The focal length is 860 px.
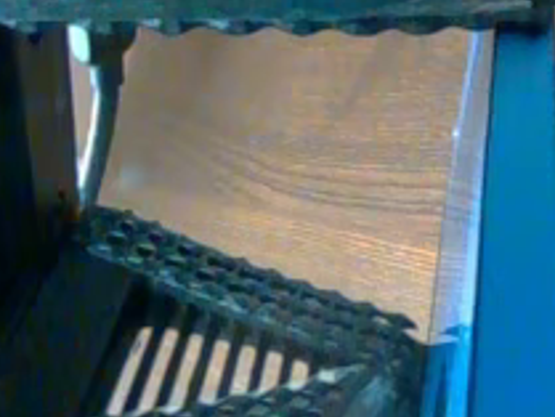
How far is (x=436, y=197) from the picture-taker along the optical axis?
1.256 ft

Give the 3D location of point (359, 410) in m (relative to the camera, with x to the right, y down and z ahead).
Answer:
(0.008, 0.019, 0.083)

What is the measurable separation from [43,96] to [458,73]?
269 mm

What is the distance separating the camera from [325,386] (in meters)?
0.149

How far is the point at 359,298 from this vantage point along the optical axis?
1.374 ft

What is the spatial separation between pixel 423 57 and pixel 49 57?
290 millimetres

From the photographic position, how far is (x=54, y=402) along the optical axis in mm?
150

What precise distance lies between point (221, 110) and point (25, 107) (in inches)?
19.07

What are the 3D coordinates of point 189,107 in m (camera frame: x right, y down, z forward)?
(-0.064, -0.079, 0.684)

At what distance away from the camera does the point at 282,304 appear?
6.44 inches

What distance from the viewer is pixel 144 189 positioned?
0.723 m

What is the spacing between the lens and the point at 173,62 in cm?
74.2

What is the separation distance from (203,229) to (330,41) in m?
0.164

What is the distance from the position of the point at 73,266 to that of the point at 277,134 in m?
0.376

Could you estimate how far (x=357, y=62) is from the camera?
0.475m

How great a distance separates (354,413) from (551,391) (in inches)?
0.84

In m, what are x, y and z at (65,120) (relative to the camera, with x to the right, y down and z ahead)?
(-0.037, -0.016, 0.165)

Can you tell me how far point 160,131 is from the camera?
28.68 inches
